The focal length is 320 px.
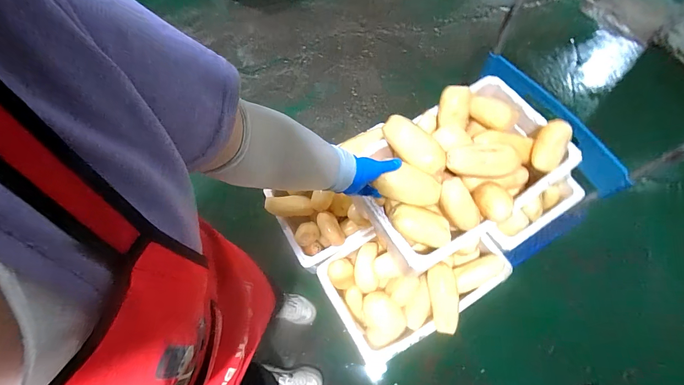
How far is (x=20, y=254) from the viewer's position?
0.15m

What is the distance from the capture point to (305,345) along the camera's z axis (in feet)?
3.93

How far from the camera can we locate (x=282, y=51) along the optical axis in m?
1.74

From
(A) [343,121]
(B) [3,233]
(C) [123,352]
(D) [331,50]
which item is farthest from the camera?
(D) [331,50]

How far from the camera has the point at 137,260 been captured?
196mm

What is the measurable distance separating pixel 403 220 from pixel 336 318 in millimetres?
718

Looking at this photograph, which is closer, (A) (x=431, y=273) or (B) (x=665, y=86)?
(A) (x=431, y=273)

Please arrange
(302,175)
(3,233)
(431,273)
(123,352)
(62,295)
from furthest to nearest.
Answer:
(431,273) → (302,175) → (123,352) → (62,295) → (3,233)

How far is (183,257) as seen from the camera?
9.03 inches

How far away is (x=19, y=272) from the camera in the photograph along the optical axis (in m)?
0.16

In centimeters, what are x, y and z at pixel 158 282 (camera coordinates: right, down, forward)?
(-12.0, 5.8, 21.0)

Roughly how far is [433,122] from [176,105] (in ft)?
2.09

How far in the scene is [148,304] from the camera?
205 mm

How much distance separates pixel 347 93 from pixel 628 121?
1.64m

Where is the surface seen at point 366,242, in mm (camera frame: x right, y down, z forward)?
(72, 149, 951)

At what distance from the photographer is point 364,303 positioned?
34.62 inches

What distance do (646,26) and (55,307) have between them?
8.001 ft

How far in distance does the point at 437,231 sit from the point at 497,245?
36.5 cm

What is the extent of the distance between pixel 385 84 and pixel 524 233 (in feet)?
3.28

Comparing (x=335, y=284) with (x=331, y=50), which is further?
(x=331, y=50)

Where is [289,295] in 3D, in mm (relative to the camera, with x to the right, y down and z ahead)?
(-198, 394, 1226)

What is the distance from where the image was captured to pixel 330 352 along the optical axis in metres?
1.19

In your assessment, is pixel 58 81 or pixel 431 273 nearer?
pixel 58 81
